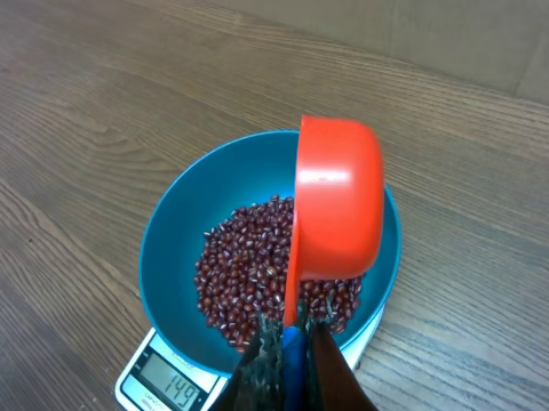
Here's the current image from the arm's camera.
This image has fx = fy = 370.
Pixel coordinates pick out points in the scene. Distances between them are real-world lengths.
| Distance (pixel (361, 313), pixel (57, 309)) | 29.0cm |
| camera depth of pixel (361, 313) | 24.0cm |
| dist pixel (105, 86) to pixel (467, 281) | 51.0cm |
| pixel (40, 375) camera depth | 33.5cm |
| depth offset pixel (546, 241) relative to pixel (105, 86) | -24.1cm |
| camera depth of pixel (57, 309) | 36.5cm |
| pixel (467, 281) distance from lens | 28.9cm |
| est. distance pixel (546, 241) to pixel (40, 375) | 44.4cm |
